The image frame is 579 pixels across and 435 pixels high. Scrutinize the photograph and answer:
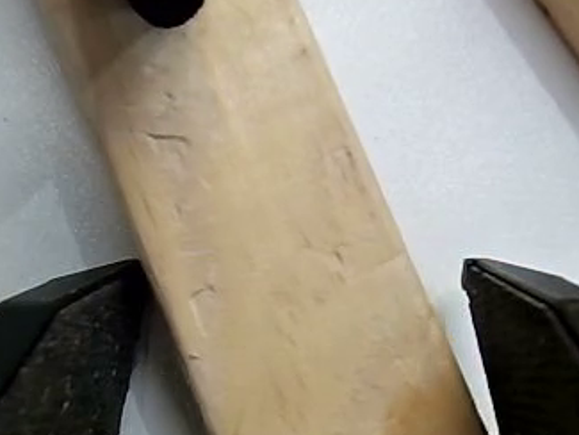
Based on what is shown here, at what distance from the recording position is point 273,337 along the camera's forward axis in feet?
0.264

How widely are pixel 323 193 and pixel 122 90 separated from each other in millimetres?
35

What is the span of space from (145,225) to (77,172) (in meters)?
0.030

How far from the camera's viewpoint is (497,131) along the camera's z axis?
113mm

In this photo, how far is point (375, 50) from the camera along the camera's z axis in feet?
0.370

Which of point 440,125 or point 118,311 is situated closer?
point 118,311

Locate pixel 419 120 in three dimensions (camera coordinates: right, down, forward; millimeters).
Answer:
(26, -20, 110)

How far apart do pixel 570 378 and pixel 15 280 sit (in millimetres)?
89

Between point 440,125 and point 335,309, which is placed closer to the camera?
point 335,309

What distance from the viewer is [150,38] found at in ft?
0.283

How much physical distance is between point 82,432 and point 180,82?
5.3cm

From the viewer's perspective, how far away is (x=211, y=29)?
0.088 metres

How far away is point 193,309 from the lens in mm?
81

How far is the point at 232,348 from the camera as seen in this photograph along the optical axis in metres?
0.080

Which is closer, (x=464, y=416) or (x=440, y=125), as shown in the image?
(x=464, y=416)

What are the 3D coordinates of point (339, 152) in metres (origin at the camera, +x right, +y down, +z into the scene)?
(0.008, -0.010, 0.087)

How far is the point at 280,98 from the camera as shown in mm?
87

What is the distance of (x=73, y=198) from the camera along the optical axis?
101 mm

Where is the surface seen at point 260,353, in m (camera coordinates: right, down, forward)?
(-0.004, 0.020, 0.080)

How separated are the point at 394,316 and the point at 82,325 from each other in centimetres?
4.6
